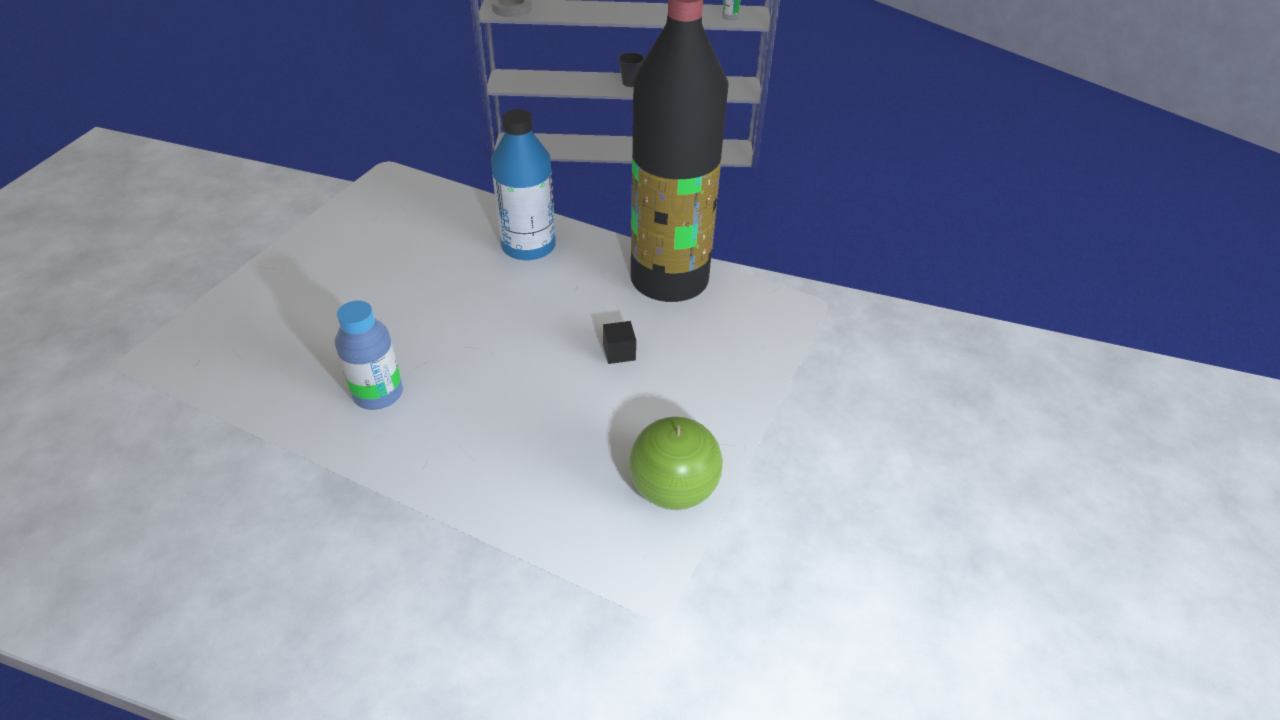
Depth reading at the block at pixel column 619, row 342 (mm)? Roughly is fine.
835mm.
How far does the camera sit from the surface at column 664, row 259 (mm)? Roughly is fine.
882mm.
Let me know the depth of the bottle at pixel column 676, row 158. I need it in mm. Roughly is fine.
796mm.
